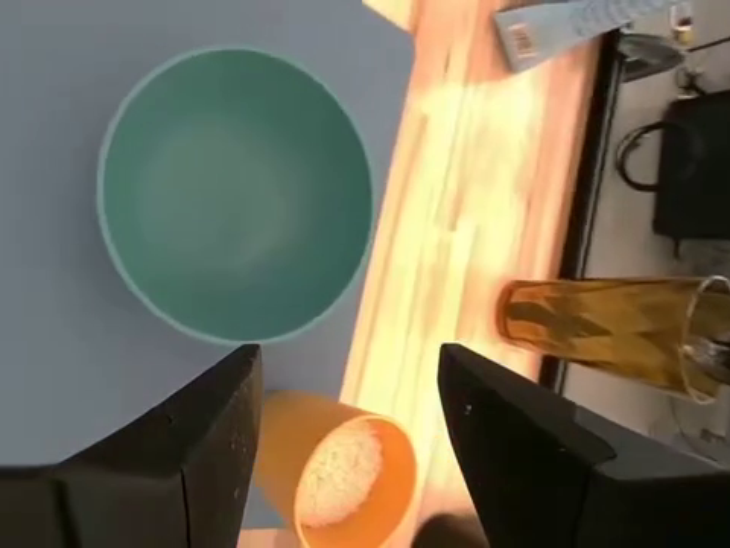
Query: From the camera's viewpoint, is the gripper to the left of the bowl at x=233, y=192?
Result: No
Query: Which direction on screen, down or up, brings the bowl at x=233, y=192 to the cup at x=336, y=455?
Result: Down
